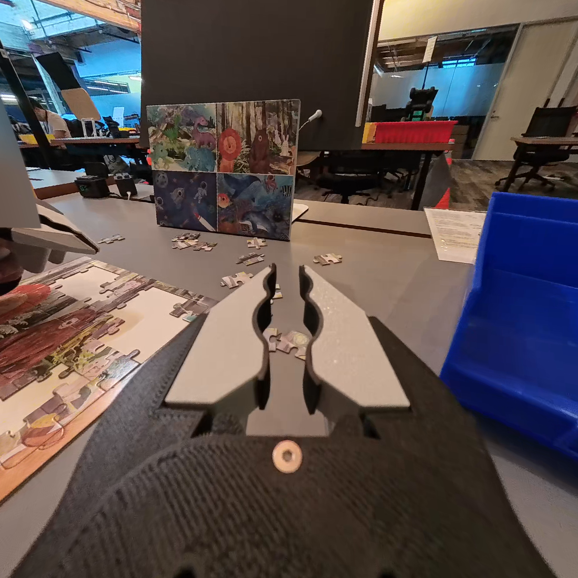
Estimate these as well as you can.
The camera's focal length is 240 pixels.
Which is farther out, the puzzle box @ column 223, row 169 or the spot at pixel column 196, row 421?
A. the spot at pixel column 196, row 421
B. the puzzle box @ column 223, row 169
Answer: B
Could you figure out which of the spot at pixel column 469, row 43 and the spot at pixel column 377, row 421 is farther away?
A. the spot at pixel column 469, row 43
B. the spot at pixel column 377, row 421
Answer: A
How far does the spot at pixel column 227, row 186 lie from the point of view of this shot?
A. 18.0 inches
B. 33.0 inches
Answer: A
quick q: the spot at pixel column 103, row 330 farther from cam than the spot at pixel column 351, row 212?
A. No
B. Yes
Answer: A
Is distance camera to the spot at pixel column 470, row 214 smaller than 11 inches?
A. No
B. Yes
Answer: A
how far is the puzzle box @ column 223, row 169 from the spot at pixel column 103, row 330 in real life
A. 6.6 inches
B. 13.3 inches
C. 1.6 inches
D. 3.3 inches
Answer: B
